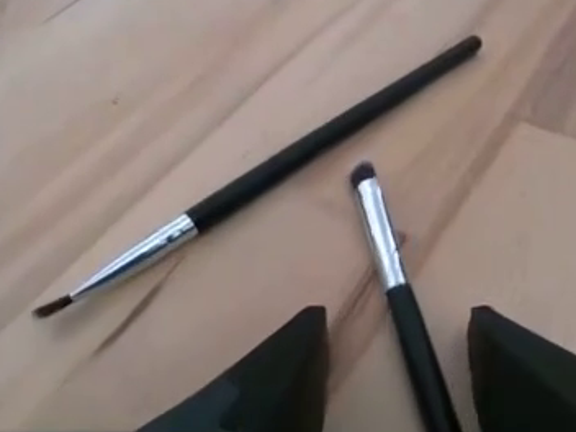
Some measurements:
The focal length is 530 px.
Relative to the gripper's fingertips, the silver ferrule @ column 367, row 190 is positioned 0.6 cm to the left, 2.2 cm up and 3.3 cm forward.
